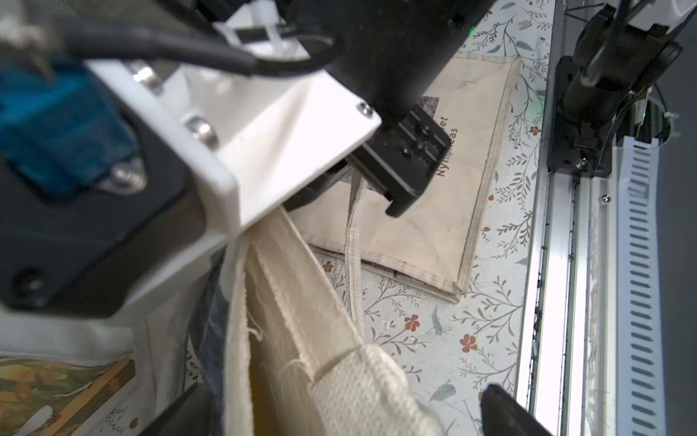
Depth to pixel [606, 277], please. In mm, please. A rough figure will do. Just the number. 355
Depth to pixel [505, 321], please. In mm, please. A rough figure will do. Just the number. 351
Depth to pixel [587, 254], please. In mm, please. A rough figure will do. Just the number. 367
Depth to pixel [25, 398], please. In mm, please. A rough figure will do. Just the number. 294
